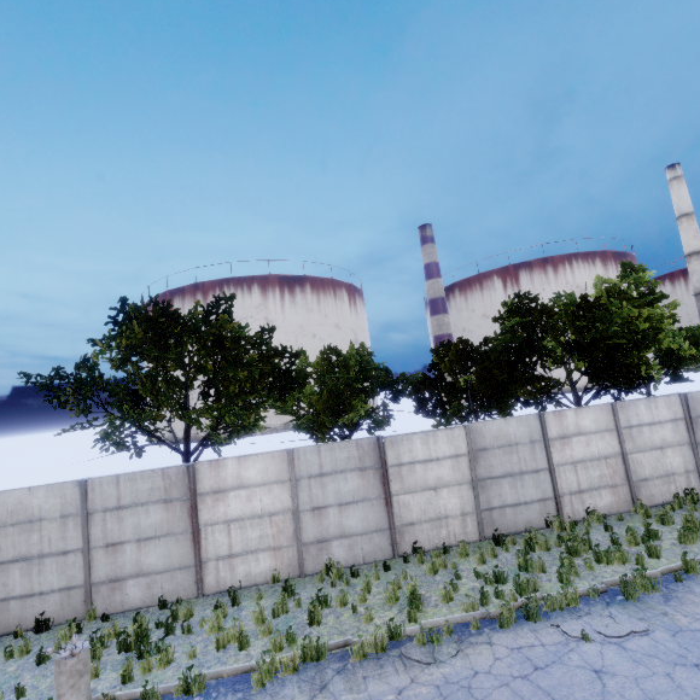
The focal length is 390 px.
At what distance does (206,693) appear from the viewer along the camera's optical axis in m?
7.29

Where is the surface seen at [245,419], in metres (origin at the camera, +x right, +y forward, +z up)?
(-3.80, 13.99, -2.54)

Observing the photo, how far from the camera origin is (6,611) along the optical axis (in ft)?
33.6

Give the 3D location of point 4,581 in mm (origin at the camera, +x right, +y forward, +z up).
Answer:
(-9267, 10308, -6203)

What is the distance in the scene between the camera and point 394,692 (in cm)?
681

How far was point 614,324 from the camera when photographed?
15925 mm

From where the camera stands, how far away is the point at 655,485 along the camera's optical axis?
1396 cm

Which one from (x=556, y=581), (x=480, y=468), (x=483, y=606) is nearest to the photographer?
(x=483, y=606)

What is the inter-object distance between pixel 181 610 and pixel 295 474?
4.51 m

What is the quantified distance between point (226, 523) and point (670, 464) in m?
15.5

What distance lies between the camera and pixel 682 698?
606cm

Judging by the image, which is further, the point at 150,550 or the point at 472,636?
the point at 150,550

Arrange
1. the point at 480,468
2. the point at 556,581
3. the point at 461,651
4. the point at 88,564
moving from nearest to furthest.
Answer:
the point at 461,651
the point at 556,581
the point at 88,564
the point at 480,468

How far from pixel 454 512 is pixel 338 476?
394 cm

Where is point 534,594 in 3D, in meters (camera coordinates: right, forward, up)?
(4.21, 9.04, -5.61)

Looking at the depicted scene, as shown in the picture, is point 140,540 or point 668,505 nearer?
point 140,540

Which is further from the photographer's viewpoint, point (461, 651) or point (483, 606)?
point (483, 606)

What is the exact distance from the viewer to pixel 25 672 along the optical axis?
28.0ft

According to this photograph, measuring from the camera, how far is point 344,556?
39.0ft

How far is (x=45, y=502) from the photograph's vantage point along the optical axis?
10.6 m

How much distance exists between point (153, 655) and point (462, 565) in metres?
8.00

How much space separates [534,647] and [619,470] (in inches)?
346

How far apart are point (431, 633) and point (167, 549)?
7.47 m
